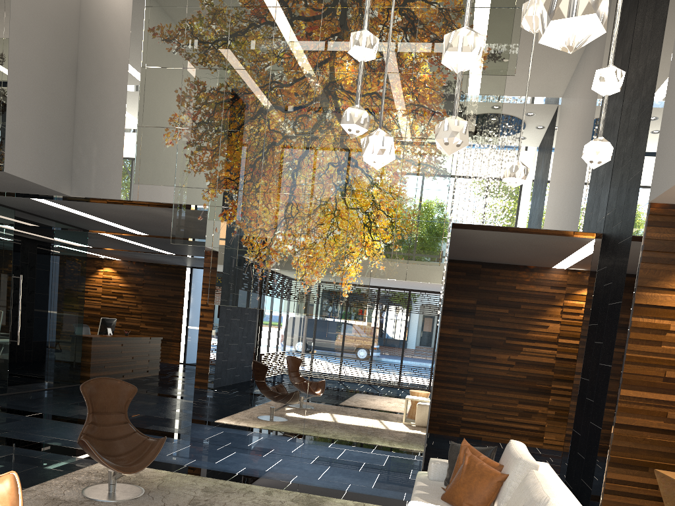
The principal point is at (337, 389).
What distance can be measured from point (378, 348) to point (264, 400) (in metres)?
1.48

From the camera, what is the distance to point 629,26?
563 cm

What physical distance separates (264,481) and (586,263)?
216 inches

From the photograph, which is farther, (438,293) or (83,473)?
(438,293)

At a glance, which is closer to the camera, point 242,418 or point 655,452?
point 655,452

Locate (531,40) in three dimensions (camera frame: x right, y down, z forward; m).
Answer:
(1.98, -3.57, 5.81)

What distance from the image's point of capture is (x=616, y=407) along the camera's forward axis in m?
4.69

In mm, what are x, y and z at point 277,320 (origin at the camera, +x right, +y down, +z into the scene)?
(-691, -799, 6584)

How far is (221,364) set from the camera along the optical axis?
6.76m

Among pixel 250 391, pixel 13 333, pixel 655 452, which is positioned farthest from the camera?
pixel 13 333

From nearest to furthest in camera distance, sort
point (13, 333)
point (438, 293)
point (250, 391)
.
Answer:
point (438, 293) → point (250, 391) → point (13, 333)

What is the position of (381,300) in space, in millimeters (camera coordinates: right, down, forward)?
(489, -989, 6335)

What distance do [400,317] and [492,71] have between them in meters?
2.48

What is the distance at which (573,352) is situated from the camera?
8.74 meters

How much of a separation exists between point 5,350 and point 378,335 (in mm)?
5907

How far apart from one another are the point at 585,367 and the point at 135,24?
6376mm

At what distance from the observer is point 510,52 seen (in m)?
5.01

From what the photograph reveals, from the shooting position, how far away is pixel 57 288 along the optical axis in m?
9.53

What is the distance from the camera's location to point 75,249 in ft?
32.3

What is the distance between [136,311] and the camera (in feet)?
54.0

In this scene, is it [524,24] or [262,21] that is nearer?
[524,24]

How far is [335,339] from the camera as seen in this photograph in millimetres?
6471

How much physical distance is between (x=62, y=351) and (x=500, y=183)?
7.71 metres
